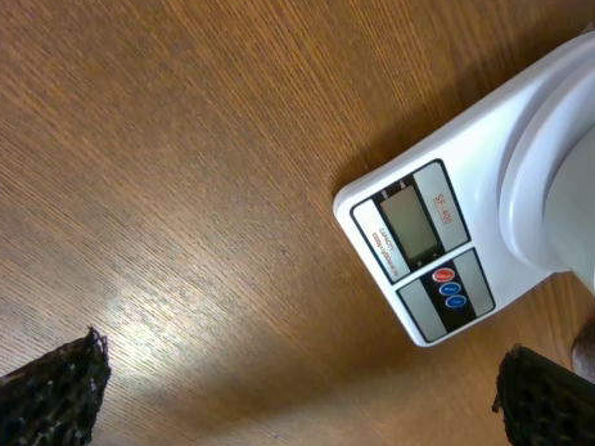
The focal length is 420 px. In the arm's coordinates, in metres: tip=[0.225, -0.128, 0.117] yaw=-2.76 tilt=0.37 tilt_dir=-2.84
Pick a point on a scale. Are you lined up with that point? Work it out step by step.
Scale: at (440, 216)
Going straight down, the gripper lands at: (213, 169)
Offset right in the picture ≈ 0.121 m
Offset up in the picture ≈ -0.036 m
Picture right, in the arm's axes = (cos(yaw), sin(yaw)) = (cos(-2.76), sin(-2.76)) = (-0.928, -0.372)
Picture up, in the arm's axes = (-sin(yaw), cos(yaw)) = (0.372, -0.928)
Move = offset right × picture right + offset up × picture up = 0.121 × (-0.928, -0.372) + (-0.036) × (0.372, -0.928) = (-0.126, -0.012) m
Target = tip + move = (0.225, -0.128) + (-0.126, -0.012) = (0.099, -0.140) m
Length of the move = √((-0.126)² + (-0.012)²) = 0.127 m
Lined up (within 0.02 m)? 0.127 ≥ 0.02, so no
